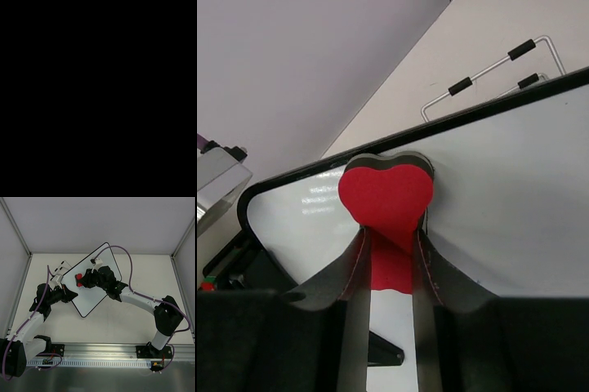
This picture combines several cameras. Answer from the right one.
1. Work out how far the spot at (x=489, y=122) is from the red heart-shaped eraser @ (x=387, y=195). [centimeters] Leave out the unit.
5.1
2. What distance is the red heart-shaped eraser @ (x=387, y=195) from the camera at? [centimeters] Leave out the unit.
13.1
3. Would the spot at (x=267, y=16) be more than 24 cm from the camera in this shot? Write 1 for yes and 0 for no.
1
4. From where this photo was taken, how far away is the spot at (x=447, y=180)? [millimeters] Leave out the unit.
145
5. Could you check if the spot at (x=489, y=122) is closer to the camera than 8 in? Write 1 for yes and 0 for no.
1
